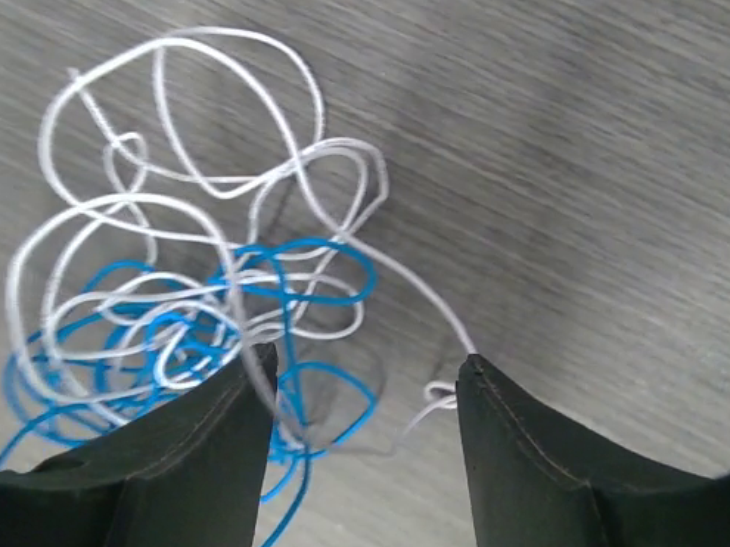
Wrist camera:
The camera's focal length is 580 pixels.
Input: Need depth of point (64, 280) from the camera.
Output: About 21.2 centimeters.
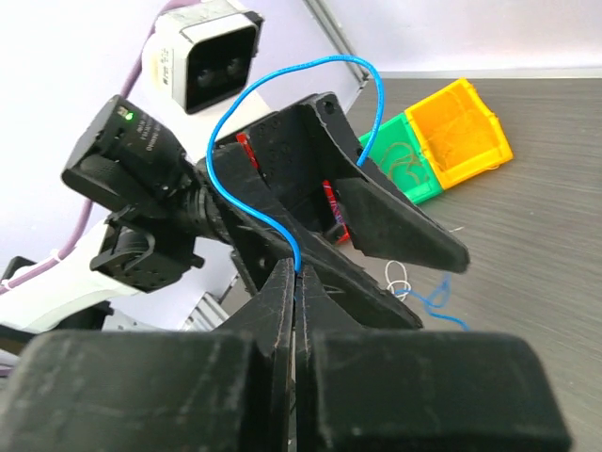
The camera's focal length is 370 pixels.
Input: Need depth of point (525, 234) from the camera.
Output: About 55.0 centimeters.
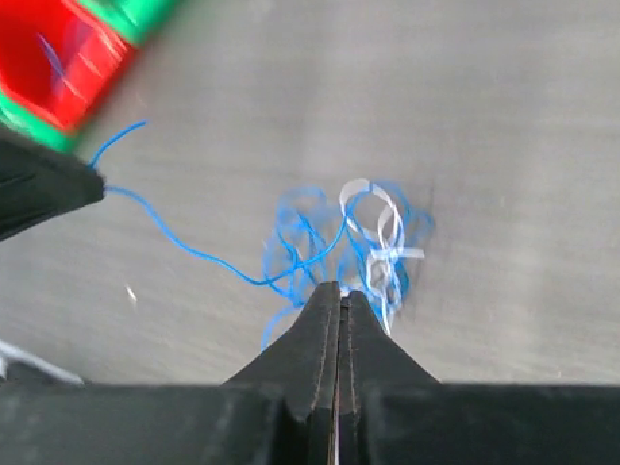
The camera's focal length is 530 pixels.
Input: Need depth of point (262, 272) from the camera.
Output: About 43.6 centimeters.
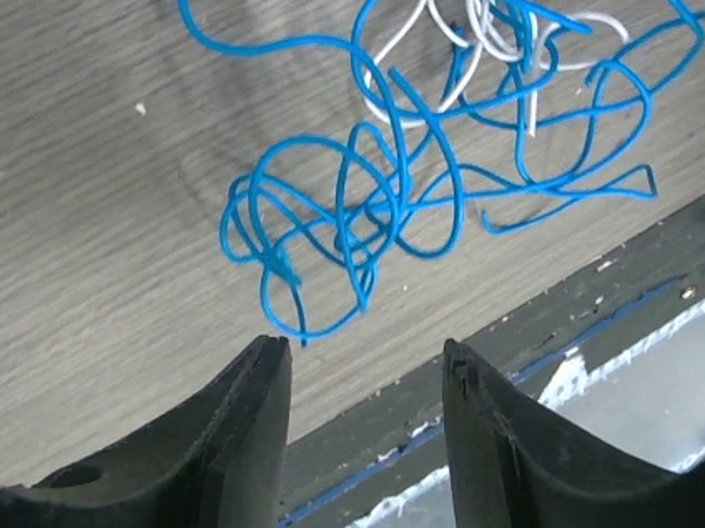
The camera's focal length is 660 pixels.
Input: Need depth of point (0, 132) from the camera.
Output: About 14.1 centimeters.
